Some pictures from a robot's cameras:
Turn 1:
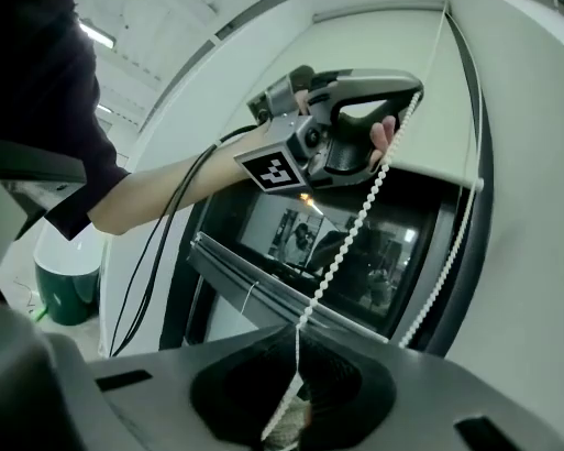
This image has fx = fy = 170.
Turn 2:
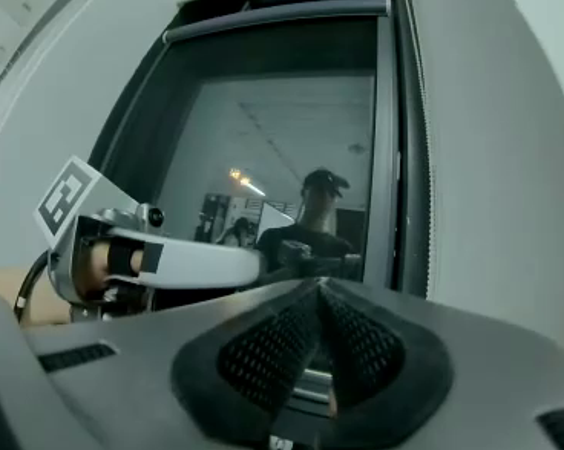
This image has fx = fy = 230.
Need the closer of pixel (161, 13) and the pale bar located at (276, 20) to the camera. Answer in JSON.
{"result": "pale bar located at (276, 20)"}
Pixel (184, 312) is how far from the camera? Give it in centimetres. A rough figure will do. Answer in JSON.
{"result_cm": 8}
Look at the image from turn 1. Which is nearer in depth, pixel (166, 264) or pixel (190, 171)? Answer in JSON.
{"result": "pixel (190, 171)"}
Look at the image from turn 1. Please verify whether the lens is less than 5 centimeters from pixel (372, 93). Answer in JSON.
{"result": false}
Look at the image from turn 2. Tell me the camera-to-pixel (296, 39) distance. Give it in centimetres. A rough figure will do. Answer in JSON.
{"result_cm": 42}
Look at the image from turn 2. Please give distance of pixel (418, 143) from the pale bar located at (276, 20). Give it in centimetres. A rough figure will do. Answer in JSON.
{"result_cm": 48}
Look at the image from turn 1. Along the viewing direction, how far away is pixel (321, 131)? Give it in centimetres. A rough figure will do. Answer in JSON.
{"result_cm": 16}
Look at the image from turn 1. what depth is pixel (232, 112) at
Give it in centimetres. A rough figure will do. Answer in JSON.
{"result_cm": 62}
